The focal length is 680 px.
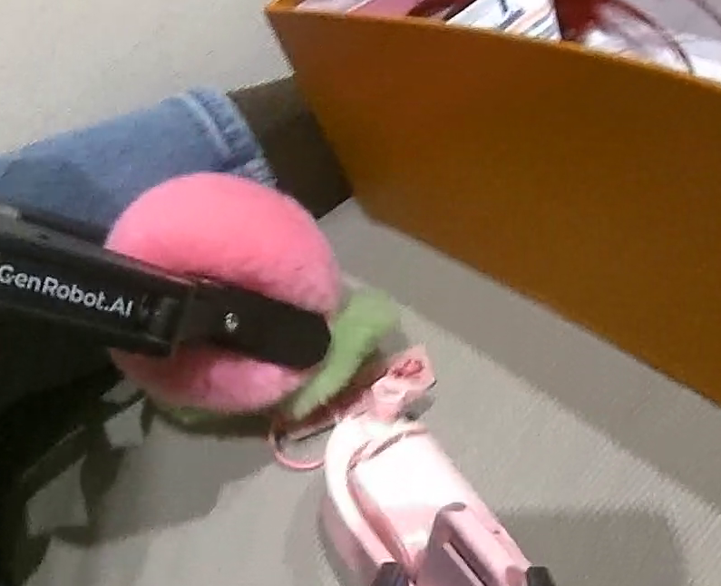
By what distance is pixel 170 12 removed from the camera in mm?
375

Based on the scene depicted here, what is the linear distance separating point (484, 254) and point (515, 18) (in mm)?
92

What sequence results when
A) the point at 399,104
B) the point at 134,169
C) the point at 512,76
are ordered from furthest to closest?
the point at 134,169
the point at 399,104
the point at 512,76

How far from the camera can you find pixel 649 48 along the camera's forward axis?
1.018ft

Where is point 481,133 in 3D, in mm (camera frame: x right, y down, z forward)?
(36, -51, 209)

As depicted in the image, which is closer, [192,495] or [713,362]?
[713,362]

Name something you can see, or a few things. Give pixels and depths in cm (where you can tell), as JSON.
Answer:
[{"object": "pink gadget", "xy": [424, 536]}, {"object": "green leaf", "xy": [352, 346]}, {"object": "orange box", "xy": [706, 246], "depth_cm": 15.6}]

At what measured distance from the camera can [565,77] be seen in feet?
0.527

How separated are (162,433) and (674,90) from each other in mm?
247

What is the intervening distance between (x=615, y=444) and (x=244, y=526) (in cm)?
13.8

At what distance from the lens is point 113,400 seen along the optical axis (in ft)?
1.050

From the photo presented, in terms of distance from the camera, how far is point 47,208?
0.983ft

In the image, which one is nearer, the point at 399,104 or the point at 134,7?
the point at 399,104

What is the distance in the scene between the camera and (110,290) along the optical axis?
17.9 cm

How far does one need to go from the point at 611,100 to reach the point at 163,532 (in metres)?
0.225

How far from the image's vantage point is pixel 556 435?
0.699ft

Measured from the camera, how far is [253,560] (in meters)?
0.229

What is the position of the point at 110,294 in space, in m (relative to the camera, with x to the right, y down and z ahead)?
(-0.069, -0.002, 0.179)
